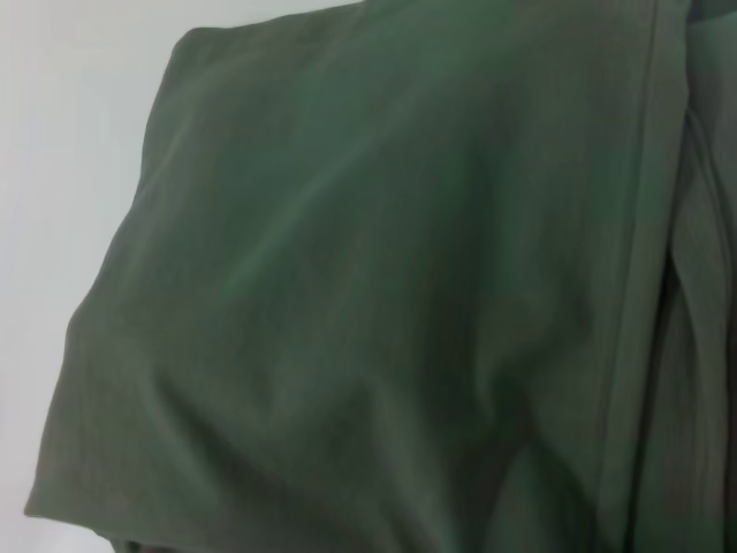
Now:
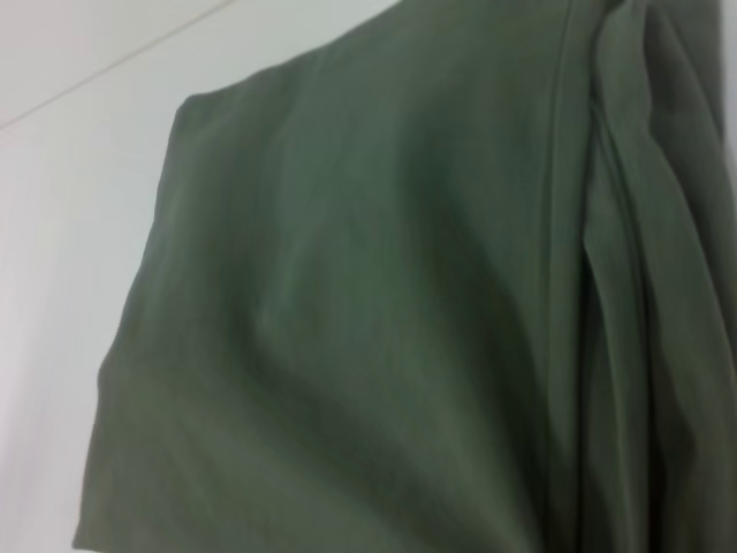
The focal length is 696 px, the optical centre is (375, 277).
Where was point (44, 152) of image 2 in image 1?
out of view
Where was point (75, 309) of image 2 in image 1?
[24, 260]
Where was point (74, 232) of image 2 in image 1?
[24, 166]
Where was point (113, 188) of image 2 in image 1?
[76, 122]
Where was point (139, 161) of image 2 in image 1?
[112, 97]
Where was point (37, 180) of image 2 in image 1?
out of view
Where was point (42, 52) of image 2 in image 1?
out of view
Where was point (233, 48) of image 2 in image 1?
out of view
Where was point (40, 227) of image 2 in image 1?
out of view
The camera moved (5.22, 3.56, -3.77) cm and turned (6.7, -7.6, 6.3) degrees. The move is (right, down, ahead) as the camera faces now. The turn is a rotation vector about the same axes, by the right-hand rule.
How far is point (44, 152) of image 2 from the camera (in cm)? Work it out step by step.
Match in image 1: out of view, so can't triangulate
Depth ≈ 55.2 cm
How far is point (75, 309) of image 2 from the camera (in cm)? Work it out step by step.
Match in image 1: (24, 260)
Lens distortion: small
Without the rotation = (24, 260) rotated by (-6.7, 7.6, -6.3) degrees = (136, 372)
Shift in y = 372 − 309 = 63 px
Pixels from centre = 372 − 277 = 95 px
Depth = (focal length × move down − pixels from centre × move ahead) / shift = (696 × 3.56 − 95 × (-3.77)) / 63 = (2477.76 − (-358.15)) / 63 = 2835.91 / 63 = 45.0 cm
